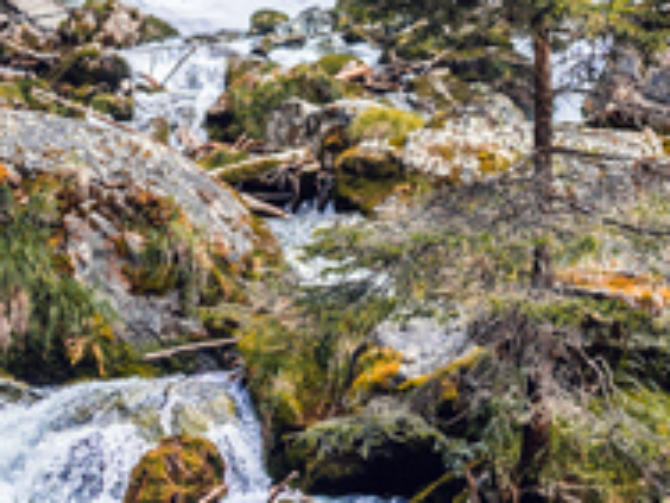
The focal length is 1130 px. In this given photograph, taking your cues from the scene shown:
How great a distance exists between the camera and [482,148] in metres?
13.5

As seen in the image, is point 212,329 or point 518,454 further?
point 212,329

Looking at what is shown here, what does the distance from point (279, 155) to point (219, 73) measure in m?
6.28

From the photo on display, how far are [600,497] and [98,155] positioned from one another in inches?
246

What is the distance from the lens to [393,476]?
7713 mm

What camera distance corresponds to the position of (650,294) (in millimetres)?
6161

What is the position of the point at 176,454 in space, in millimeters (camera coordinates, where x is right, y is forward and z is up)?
(-909, 6749, -1195)

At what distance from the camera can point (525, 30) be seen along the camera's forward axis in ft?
17.8

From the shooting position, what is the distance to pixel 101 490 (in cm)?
792

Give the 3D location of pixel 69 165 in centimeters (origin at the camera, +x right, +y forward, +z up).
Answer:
(-236, 1050, 77)

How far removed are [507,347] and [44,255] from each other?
5265mm

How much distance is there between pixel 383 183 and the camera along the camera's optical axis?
13.9 meters

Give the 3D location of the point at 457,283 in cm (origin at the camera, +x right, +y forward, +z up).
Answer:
(60, 531, -15)

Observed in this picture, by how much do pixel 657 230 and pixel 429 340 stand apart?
3.36m

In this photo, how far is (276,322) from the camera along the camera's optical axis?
5.89m

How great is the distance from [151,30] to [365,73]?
8194 mm

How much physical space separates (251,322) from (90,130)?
15.3 ft

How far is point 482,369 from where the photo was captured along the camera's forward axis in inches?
231

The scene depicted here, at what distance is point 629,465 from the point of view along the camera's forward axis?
249 inches
